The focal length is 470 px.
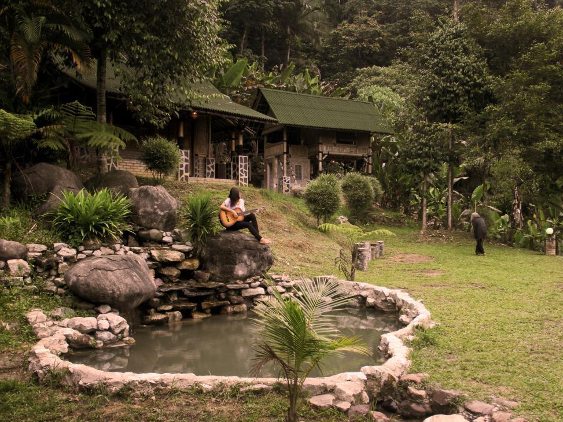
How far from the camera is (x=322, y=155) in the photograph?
30920 mm

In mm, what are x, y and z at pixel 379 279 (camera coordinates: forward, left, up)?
(13163, -2756, -1934)

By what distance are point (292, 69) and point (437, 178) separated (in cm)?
1490

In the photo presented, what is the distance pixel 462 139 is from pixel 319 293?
821 inches

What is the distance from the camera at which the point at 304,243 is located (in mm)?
16532

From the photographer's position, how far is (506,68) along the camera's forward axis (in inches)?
856

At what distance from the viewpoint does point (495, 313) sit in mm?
8964

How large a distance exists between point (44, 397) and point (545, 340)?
7.04 metres

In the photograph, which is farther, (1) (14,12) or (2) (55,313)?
(1) (14,12)

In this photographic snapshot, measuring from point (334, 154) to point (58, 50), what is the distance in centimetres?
2028

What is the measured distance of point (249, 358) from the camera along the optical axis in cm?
753

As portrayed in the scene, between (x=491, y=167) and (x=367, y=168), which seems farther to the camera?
(x=367, y=168)

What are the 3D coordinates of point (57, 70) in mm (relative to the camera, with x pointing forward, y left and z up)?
(16357, 7858, 4943)

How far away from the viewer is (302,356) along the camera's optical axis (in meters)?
4.66

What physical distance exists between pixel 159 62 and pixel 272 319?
12.3 m

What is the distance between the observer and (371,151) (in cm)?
3253

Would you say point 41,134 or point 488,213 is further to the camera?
point 488,213

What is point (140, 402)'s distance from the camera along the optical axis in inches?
209

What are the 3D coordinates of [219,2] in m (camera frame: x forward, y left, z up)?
(15.62, 2.09, 7.00)

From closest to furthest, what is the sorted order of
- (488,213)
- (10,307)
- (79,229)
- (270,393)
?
(270,393) < (10,307) < (79,229) < (488,213)

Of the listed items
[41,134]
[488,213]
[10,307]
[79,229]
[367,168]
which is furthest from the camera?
[367,168]

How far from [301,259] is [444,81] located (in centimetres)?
1297

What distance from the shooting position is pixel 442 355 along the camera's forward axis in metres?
6.70
